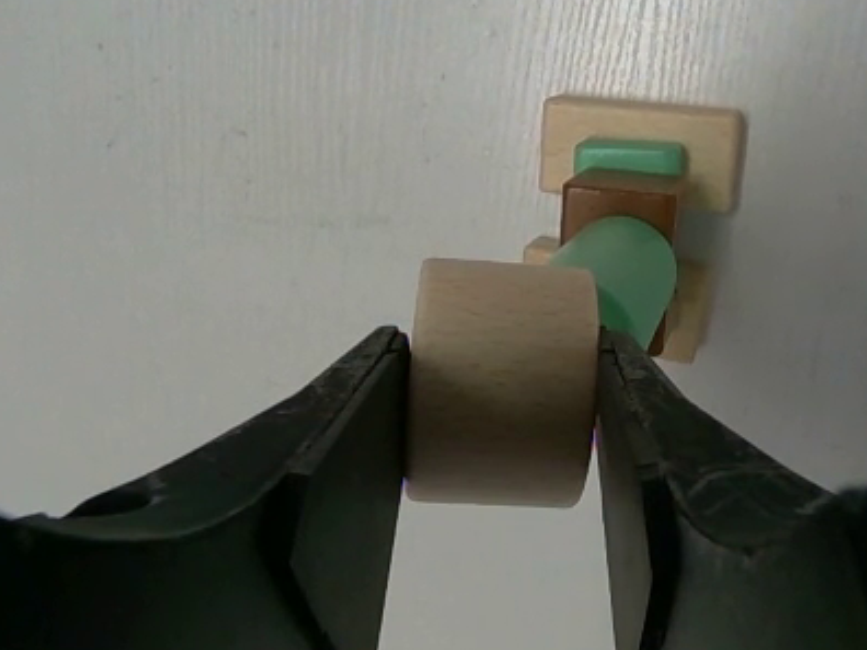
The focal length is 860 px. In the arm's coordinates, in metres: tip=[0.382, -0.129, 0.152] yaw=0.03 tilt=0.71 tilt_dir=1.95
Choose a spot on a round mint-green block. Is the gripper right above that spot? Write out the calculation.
Round mint-green block: at (616, 156)
Spot straight below the gripper: (502, 350)
Error right in the picture ≈ -0.003 m
Error up in the picture ≈ 0.020 m
Picture right, in the arm's axes = (cos(yaw), sin(yaw)) = (cos(0.03), sin(0.03)) = (1.000, 0.030)
Picture up, in the arm's axes = (-sin(yaw), cos(yaw)) = (-0.030, 1.000)
Move = error right · picture right + error up · picture up = -0.003 · (1.000, 0.030) + 0.020 · (-0.030, 1.000) = (-0.004, 0.020) m
New position = tip + move = (0.382, -0.129) + (-0.004, 0.020) = (0.378, -0.109) m
Distance to move = √((-0.004)² + 0.020²) = 0.02040 m
Lined up (within 0.02 m)? 0.02040 ≥ 0.02, so no
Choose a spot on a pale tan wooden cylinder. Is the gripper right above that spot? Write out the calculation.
Pale tan wooden cylinder: at (502, 377)
Spot straight below the gripper: (502, 350)
Error right in the picture ≈ 0.006 m
Error up in the picture ≈ 0.002 m
Picture right, in the arm's axes = (cos(yaw), sin(yaw)) = (cos(0.03), sin(0.03)) = (1.000, 0.030)
Picture up, in the arm's axes = (-sin(yaw), cos(yaw)) = (-0.030, 1.000)
Move = error right · picture right + error up · picture up = 0.006 · (1.000, 0.030) + 0.002 · (-0.030, 1.000) = (0.006, 0.002) m
New position = tip + move = (0.382, -0.129) + (0.006, 0.002) = (0.388, -0.127) m
Distance to move = √(0.006² + 0.002²) = 0.006 m
Lined up (within 0.02 m)? 0.006 < 0.02, so yes
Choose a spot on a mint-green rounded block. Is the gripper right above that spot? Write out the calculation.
Mint-green rounded block: at (629, 261)
Spot straight below the gripper: (502, 350)
Error right in the picture ≈ 0.011 m
Error up in the picture ≈ 0.003 m
Picture right, in the arm's axes = (cos(yaw), sin(yaw)) = (cos(0.03), sin(0.03)) = (1.000, 0.030)
Picture up, in the arm's axes = (-sin(yaw), cos(yaw)) = (-0.030, 1.000)
Move = error right · picture right + error up · picture up = 0.011 · (1.000, 0.030) + 0.003 · (-0.030, 1.000) = (0.011, 0.003) m
New position = tip + move = (0.382, -0.129) + (0.011, 0.003) = (0.393, -0.126) m
Distance to move = √(0.011² + 0.003²) = 0.011 m
Lined up (within 0.02 m)? 0.011 < 0.02, so yes
